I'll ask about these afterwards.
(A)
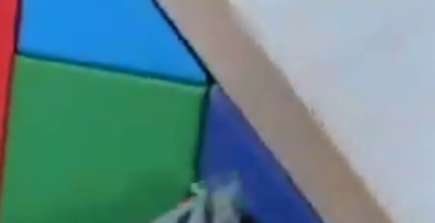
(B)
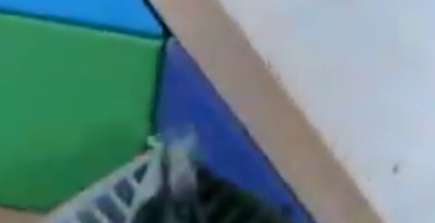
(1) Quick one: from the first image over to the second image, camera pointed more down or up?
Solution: down
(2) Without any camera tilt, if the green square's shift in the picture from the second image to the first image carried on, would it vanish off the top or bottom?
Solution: bottom
